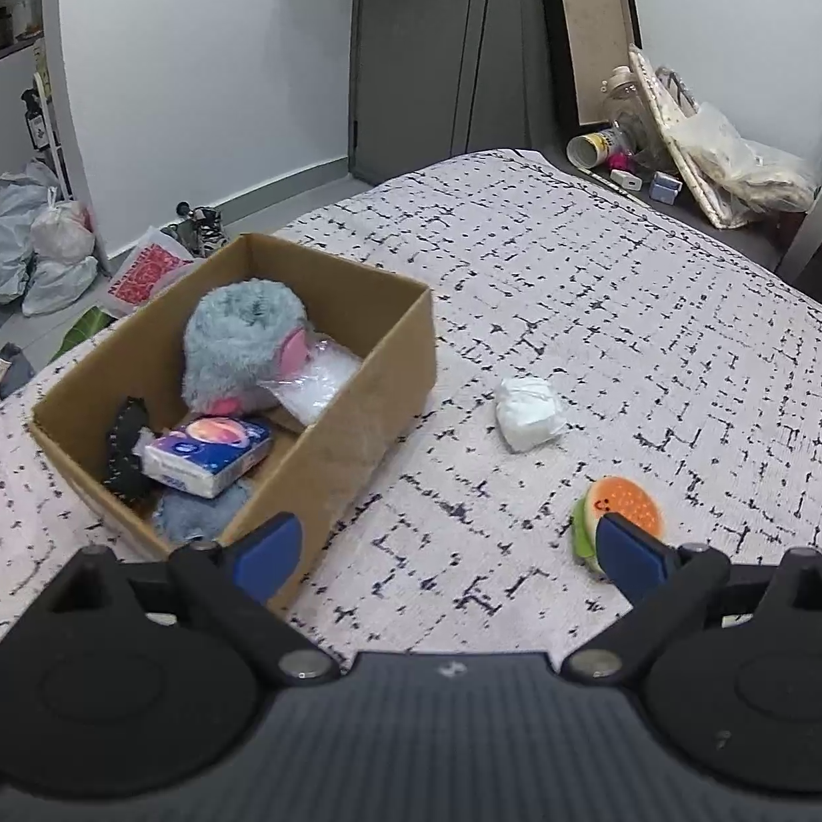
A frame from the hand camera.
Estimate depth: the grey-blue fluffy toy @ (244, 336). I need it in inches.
Close to 11.0 inches.
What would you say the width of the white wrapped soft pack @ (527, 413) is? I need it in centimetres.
That'd be about 4.4 centimetres.
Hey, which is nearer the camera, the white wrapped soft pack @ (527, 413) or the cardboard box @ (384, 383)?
The cardboard box.
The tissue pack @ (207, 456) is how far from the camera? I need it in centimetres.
About 24.8 centimetres.
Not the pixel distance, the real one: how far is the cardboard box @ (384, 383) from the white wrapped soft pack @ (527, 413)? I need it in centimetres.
Approximately 10.0 centimetres.
